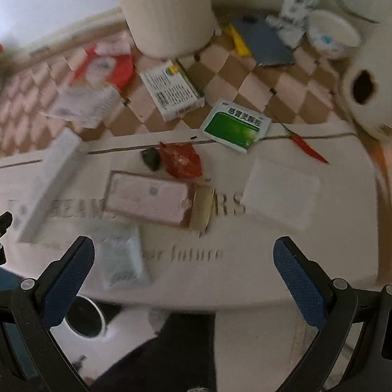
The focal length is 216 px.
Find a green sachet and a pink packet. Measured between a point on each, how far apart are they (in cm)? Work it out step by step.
Green sachet: pixel (236, 124), depth: about 28.4 cm
Pink packet: pixel (150, 200), depth: about 27.1 cm
Gap across the image: about 15.2 cm
Depth gap = 28.4 - 27.1 = 1.3 cm
Distance = sqrt(gap across the image^2 + depth gap^2) = sqrt(15.2^2 + 1.3^2) = 15.3 cm
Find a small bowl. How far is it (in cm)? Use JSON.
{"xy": [333, 34], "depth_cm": 25.3}
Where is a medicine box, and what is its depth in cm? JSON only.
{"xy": [171, 89], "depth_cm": 30.8}
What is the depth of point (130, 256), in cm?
25.7
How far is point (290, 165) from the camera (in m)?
0.26
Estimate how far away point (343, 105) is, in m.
0.27
